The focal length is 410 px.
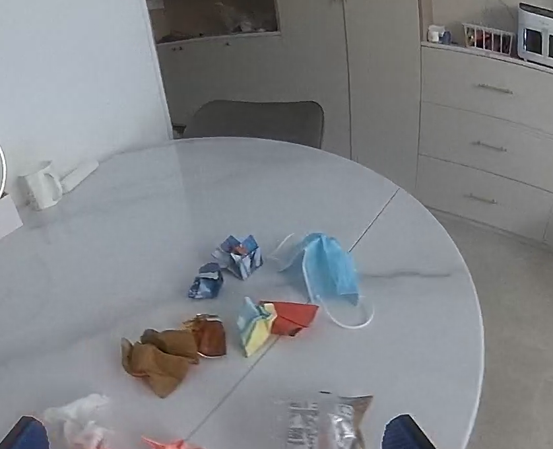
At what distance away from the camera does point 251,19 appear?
8.064 ft

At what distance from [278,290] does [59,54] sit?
89.1 centimetres

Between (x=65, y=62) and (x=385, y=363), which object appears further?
(x=65, y=62)

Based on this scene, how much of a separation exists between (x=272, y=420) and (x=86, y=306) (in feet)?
1.096

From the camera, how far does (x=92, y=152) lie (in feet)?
3.610

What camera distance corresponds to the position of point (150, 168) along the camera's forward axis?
101.7cm

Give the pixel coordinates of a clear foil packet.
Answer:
(331, 441)

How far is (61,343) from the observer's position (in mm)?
474

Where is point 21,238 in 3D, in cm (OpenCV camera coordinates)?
(-54.4, 1.0, 75.6)

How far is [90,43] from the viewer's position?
1.006 meters

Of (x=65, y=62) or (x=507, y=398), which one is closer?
(x=65, y=62)

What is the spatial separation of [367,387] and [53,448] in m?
0.346

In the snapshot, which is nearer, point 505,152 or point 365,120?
point 505,152

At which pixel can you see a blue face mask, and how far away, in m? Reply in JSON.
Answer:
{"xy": [326, 266], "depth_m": 0.524}

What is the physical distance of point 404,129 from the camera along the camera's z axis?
2145 mm

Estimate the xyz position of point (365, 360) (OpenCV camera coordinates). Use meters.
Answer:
(0.103, 0.148, 0.435)

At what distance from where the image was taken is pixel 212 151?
107.6cm

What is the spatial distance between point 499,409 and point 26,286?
1.420 m

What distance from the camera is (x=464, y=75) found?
181.6cm
